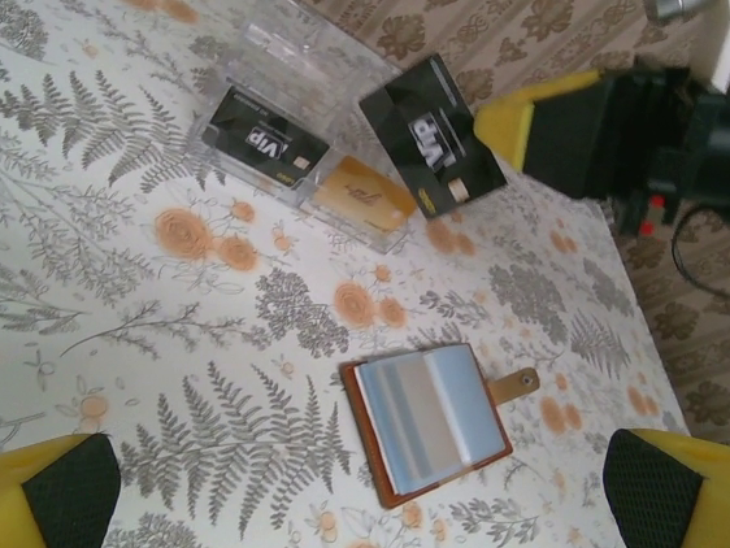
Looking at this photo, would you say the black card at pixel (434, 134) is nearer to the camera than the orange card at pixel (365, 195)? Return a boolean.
true

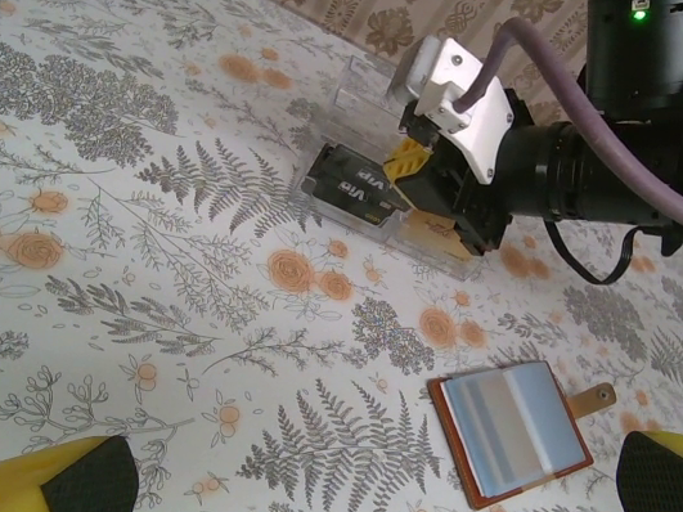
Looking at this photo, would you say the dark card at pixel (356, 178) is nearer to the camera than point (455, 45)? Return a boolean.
false

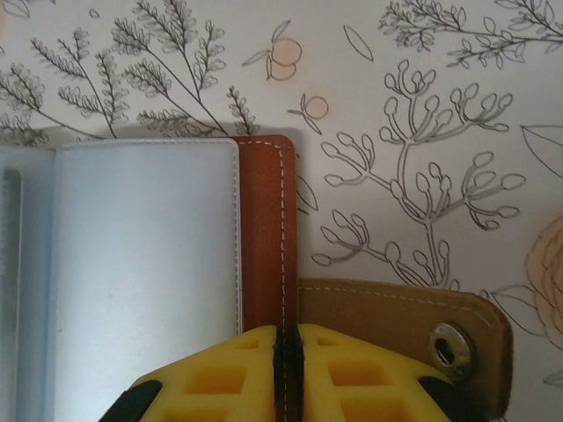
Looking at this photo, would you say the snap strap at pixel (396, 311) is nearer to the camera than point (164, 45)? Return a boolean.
true

